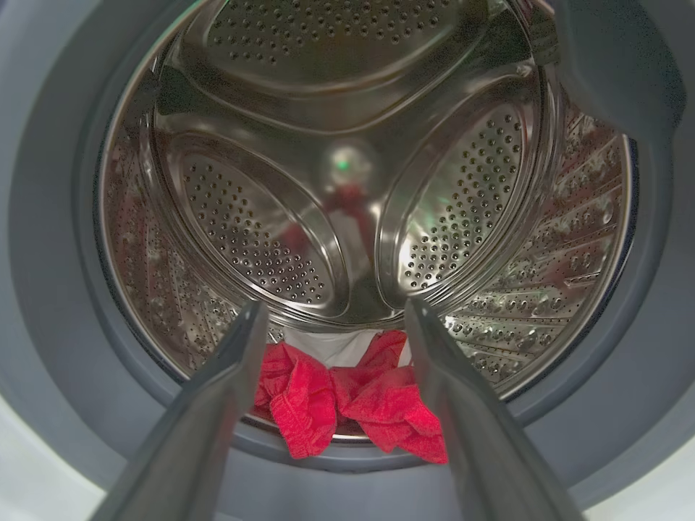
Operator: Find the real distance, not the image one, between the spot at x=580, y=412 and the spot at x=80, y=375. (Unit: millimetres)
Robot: About 273 millimetres apart.
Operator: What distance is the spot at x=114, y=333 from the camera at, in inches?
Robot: About 8.8 inches from the camera.
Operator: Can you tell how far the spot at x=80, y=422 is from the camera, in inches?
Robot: It's 6.8 inches away.
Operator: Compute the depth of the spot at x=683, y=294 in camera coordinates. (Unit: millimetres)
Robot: It's about 140 millimetres away.
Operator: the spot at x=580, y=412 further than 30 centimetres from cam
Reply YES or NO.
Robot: NO
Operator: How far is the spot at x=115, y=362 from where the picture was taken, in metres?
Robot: The spot at x=115, y=362 sits about 0.214 metres away.
